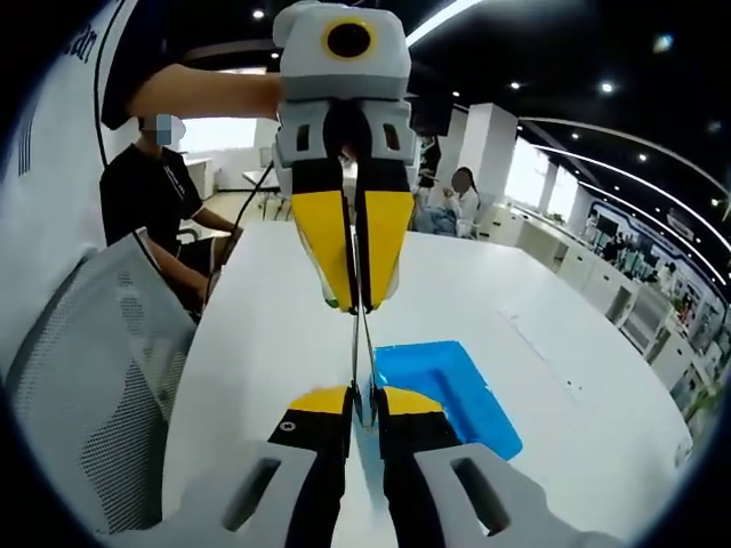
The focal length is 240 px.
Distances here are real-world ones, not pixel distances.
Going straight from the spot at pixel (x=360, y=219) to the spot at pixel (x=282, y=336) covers 27cm.
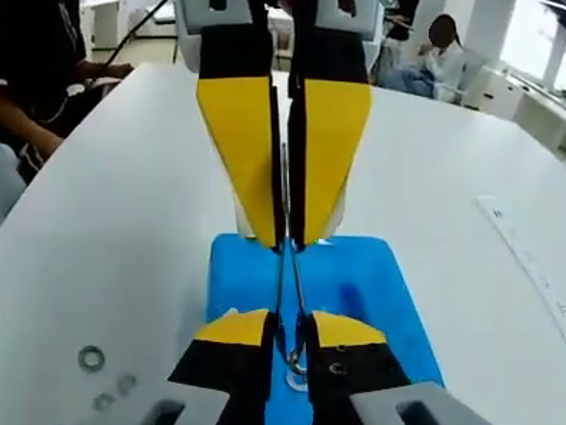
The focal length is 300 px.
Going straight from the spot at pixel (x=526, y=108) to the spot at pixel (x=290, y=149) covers 315cm.
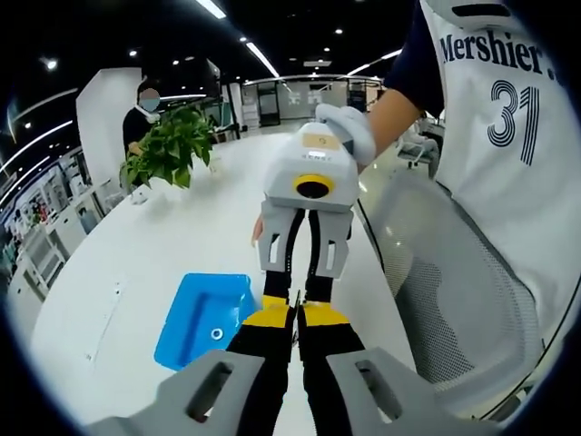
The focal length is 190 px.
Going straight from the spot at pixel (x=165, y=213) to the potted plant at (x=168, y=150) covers 23cm.
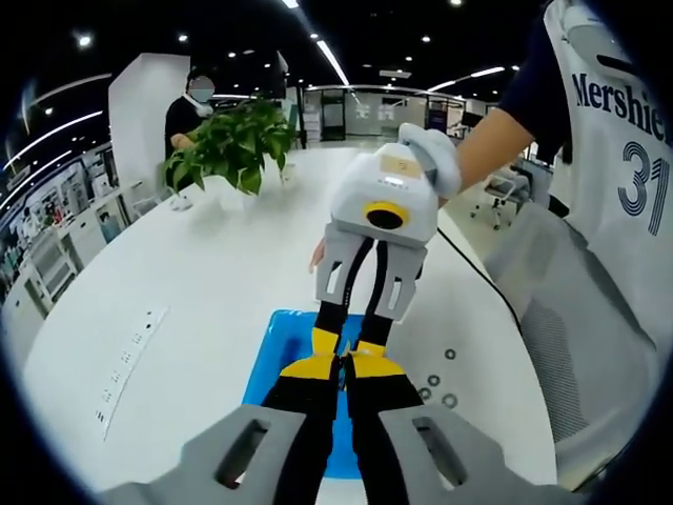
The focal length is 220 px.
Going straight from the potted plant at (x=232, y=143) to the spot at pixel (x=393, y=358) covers 54cm.
